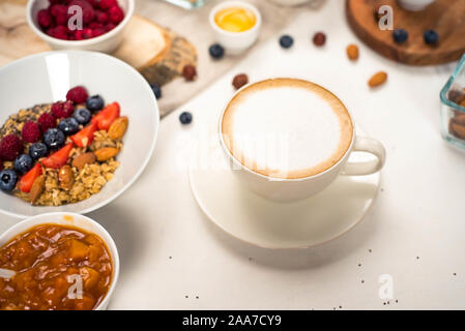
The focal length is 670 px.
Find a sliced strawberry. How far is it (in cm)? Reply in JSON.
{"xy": [58, 157], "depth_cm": 58.3}
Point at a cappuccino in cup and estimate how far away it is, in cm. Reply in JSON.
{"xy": [291, 139], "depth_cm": 51.2}
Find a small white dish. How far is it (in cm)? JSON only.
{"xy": [283, 216], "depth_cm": 54.1}
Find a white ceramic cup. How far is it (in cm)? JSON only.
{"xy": [311, 181], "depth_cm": 49.7}
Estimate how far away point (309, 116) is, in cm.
52.5
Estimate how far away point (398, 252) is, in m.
0.562
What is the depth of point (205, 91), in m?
0.665
